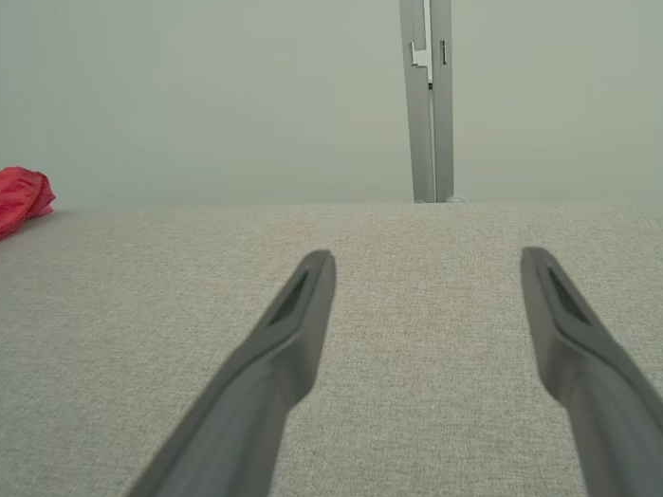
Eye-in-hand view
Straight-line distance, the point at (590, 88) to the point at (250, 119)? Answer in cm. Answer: Looks like 51.8 centimeters.
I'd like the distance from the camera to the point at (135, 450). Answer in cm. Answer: Roughly 25.7 centimeters.
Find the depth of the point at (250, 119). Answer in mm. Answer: It's about 768 millimeters away.
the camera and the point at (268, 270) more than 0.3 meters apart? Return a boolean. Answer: true
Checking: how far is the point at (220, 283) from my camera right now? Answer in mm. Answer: 376 millimeters or so.
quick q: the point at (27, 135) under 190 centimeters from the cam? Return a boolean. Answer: true
